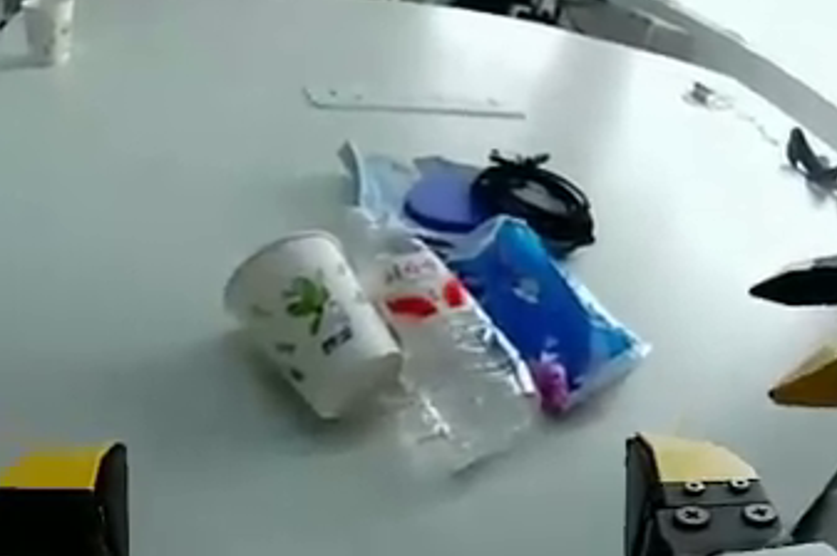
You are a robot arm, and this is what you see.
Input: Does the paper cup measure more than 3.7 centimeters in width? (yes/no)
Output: Yes.
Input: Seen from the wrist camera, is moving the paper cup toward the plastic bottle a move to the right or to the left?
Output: Right.
